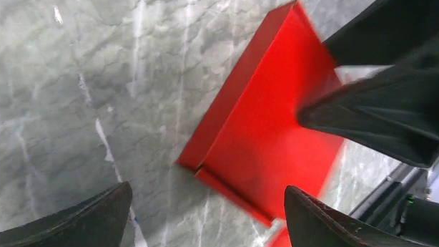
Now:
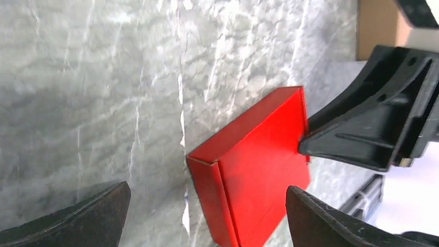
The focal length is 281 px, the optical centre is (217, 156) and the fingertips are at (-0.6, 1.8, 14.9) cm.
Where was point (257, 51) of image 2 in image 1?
[209, 9]
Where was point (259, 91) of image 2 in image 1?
[225, 63]
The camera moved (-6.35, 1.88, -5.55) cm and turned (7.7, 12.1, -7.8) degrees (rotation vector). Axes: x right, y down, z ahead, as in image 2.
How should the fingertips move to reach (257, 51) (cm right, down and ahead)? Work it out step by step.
In image 1: (209, 9)
Lens distortion: small
With the camera's turn undone = (209, 9) rotated by (-7.7, -12.1, 7.8) degrees = (168, 48)
Disparity in x = 168 - 257 = -89 px
Pixels from centre = 168 - 217 = -49 px
Depth = (focal length * move right - pixels from centre * move ahead) / disparity = (281 * (-6.35) - (-49) * (-5.55)) / (-89) = (-1784.35 - 271.95) / (-89) = -2056.3 / (-89) = 23.1 cm
Right of the camera = (x - centre x) * depth / focal length = (257 - 217) * 23.1 / 281 = 3.3 cm
Down from the camera = (y - centre y) * depth / focal length = (51 - 156) * 23.1 / 281 = -8.6 cm
Offset = (right, down, depth) - fingertips = (3.3, -8.6, 23.1) - (-0.6, 1.8, 14.9) = (3.9, -10.4, 8.2) cm
Between the fingers? no
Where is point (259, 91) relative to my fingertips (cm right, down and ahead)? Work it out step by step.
In image 1: (225, 63)
Lens distortion: small
With the camera's turn undone = (225, 63) rotated by (-7.7, -12.1, 7.8) degrees = (176, 100)
Disparity in x = 176 - 259 = -83 px
Pixels from centre = 176 - 217 = -41 px
Depth = (focal length * move right - pixels from centre * move ahead) / disparity = (281 * (-6.35) - (-41) * (-5.55)) / (-83) = (-1784.35 - 227.55) / (-83) = -2011.9 / (-83) = 24.2 cm
Right of the camera = (x - centre x) * depth / focal length = (259 - 217) * 24.2 / 281 = 3.6 cm
Down from the camera = (y - centre y) * depth / focal length = (91 - 156) * 24.2 / 281 = -5.6 cm
Offset = (right, down, depth) - fingertips = (3.6, -5.6, 24.2) - (-0.6, 1.8, 14.9) = (4.2, -7.4, 9.3) cm
Between the fingers? no
